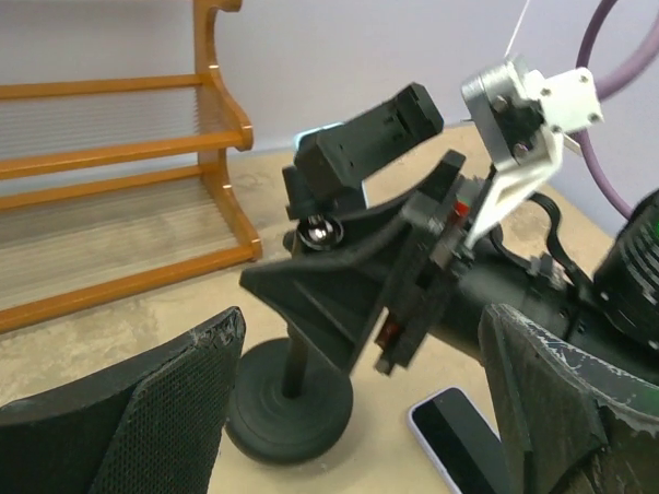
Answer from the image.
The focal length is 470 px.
[request] Which way — right or left — should the gripper move to back off from the stand at (x=291, y=406)?
[reply] right
[request] The phone at (x=455, y=434) right of jaws? True or false?
[reply] true
